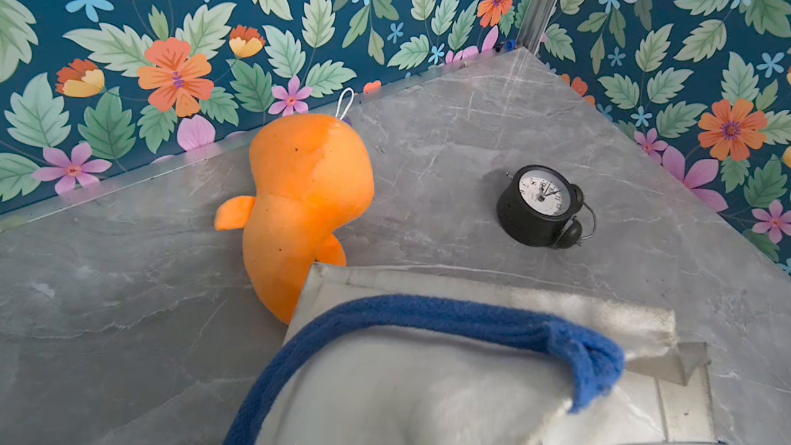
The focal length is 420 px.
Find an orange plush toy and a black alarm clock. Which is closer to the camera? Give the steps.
Orange plush toy: pixel (312, 167), depth ≈ 38.5 cm
Black alarm clock: pixel (539, 202), depth ≈ 47.8 cm
Comparison: 38.5 < 47.8
Closer: orange plush toy
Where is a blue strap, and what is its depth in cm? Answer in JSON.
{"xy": [506, 326], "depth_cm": 11.2}
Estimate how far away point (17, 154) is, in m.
0.38
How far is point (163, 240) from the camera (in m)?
0.42
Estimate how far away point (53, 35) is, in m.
0.34
